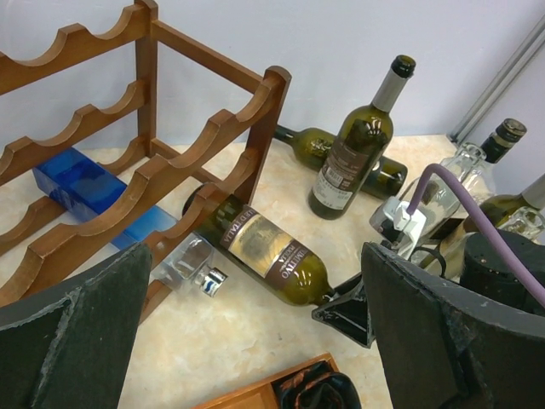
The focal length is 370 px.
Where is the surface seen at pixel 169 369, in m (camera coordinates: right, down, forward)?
(-0.127, 0.202, 0.443)

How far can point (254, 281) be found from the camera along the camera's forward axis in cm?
55.0

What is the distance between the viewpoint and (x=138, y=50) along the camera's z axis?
51.2 cm

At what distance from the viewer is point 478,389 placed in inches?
2.93

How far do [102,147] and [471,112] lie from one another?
86.6 cm

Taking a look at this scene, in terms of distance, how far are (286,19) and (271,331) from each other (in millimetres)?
482

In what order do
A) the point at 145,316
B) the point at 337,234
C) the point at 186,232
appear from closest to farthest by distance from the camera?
the point at 186,232, the point at 145,316, the point at 337,234

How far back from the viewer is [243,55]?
2.025 ft

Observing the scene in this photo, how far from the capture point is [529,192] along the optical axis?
1.487 ft

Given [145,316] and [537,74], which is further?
[537,74]

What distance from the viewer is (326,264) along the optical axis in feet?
1.980

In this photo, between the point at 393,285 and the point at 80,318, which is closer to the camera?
the point at 80,318

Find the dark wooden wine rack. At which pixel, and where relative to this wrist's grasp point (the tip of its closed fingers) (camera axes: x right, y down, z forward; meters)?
[267,128], offset (0.001, -0.119, 0.331)

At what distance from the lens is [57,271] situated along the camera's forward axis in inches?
9.50

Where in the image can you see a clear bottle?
(186, 266)

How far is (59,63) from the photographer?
391 millimetres

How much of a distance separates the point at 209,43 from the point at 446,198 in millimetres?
422

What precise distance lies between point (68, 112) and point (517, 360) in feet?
2.201

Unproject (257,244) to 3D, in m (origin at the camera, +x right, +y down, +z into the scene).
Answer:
(-0.019, 0.051, 0.461)
